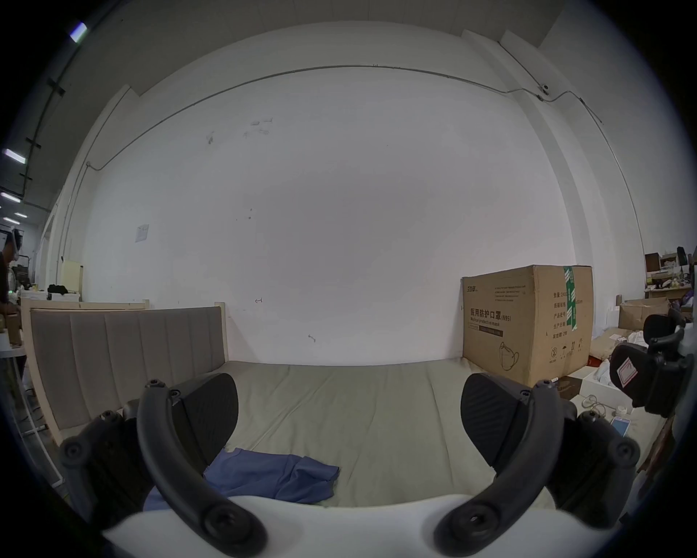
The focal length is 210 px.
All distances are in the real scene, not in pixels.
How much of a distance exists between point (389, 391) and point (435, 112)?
201.4cm

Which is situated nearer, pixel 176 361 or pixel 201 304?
pixel 176 361

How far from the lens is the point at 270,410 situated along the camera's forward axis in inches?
23.73

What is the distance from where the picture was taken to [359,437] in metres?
0.47

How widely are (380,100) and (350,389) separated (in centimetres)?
206.2

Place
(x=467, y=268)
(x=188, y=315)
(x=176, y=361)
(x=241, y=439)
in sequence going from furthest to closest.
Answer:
1. (x=467, y=268)
2. (x=188, y=315)
3. (x=176, y=361)
4. (x=241, y=439)

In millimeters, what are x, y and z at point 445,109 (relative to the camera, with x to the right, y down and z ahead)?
(831, -1468, 1255)

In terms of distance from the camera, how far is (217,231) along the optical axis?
124.3 centimetres

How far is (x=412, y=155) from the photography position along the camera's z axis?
1.24m

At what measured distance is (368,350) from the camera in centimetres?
115.6

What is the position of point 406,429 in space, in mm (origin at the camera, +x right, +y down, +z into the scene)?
(169, 441, 491)

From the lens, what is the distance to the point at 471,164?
1.21 m

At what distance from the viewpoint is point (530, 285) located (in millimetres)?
582

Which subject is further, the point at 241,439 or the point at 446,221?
the point at 446,221

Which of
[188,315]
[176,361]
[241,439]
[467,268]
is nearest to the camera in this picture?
[241,439]

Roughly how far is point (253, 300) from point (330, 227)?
2.165ft

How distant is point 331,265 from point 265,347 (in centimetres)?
65.3

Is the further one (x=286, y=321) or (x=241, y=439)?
(x=286, y=321)

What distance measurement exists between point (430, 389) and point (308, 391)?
1.688ft

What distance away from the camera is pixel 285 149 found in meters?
1.28

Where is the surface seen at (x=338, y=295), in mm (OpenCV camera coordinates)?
(-62, 88, 1191)

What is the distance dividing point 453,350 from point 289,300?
3.470 feet

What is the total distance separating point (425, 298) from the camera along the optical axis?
3.848 ft
